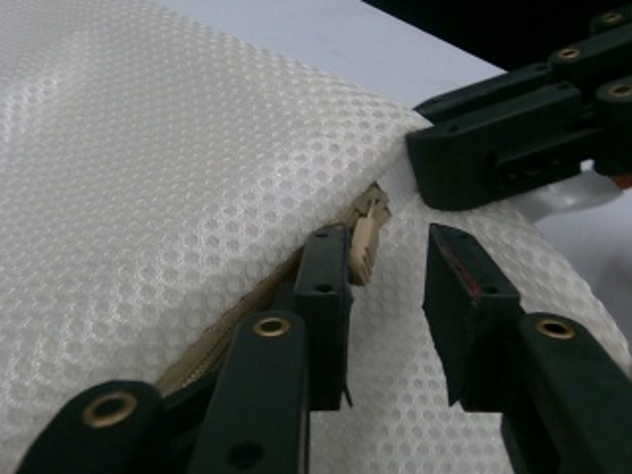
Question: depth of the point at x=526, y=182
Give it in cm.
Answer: 13.0 cm

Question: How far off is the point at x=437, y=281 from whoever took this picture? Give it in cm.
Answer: 8.9 cm

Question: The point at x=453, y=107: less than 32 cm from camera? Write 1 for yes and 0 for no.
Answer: 1

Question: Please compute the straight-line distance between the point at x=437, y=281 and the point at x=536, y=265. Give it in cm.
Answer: 5.6 cm

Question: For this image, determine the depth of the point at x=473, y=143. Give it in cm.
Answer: 12.5 cm

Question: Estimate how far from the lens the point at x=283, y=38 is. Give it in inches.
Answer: 11.6 in

